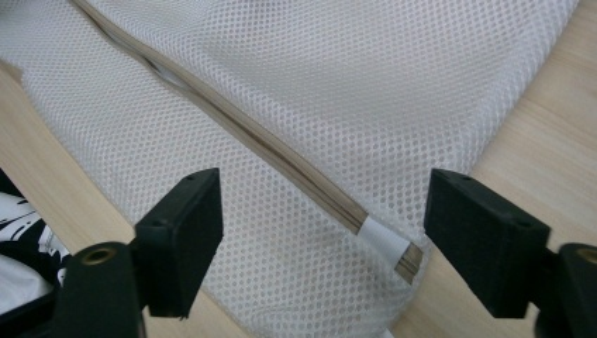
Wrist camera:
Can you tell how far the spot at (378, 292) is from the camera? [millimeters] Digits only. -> 152
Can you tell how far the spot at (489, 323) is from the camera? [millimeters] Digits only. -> 144
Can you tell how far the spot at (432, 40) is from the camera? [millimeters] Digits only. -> 192
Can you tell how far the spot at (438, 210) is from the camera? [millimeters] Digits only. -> 94
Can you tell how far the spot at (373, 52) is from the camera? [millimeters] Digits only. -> 197
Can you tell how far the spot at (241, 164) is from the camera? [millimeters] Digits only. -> 187
